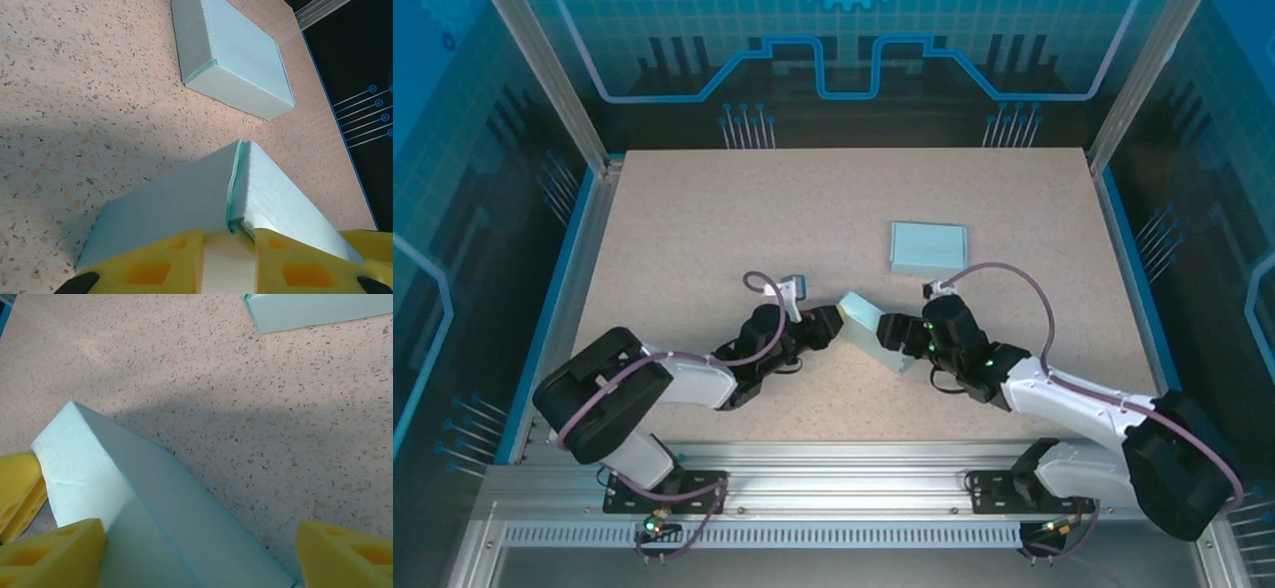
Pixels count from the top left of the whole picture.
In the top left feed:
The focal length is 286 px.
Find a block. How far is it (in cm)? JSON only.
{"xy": [233, 53], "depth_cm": 27.5}
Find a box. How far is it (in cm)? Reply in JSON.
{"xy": [164, 199], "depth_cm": 12.3}
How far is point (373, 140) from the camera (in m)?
0.64
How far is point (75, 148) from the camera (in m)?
0.17
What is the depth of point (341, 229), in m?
0.43
